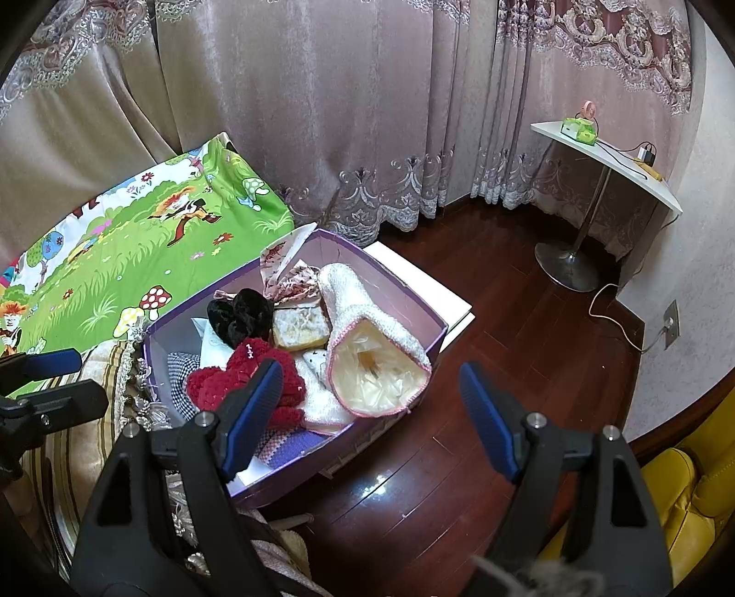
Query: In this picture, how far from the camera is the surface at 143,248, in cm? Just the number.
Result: 41.1
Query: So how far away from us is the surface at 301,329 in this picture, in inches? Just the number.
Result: 12.7
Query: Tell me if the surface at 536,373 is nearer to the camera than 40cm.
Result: no
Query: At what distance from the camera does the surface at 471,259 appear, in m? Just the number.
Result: 1.318
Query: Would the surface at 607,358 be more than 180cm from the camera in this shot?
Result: no
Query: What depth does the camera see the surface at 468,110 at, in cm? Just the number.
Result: 114.7
